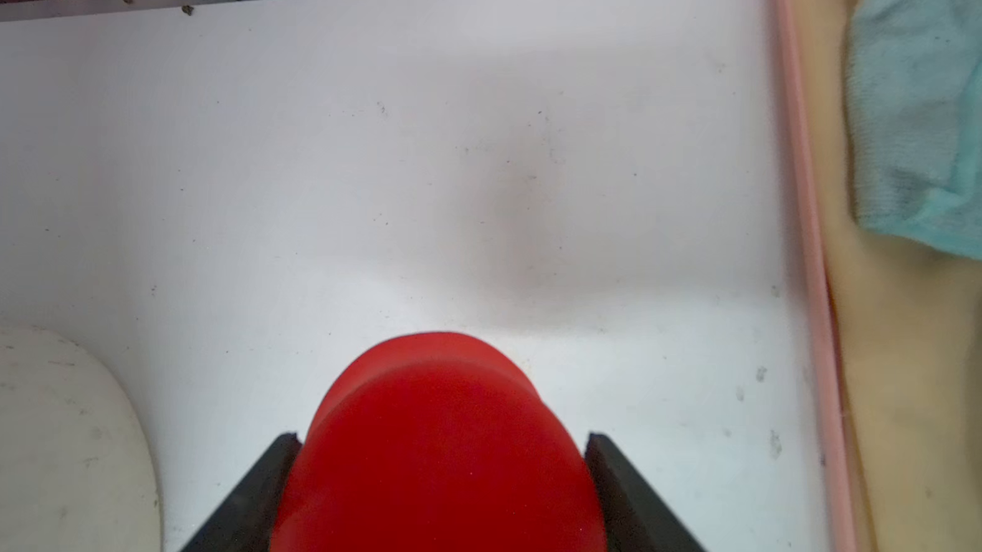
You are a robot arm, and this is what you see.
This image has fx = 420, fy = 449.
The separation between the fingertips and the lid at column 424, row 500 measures 2.0cm.
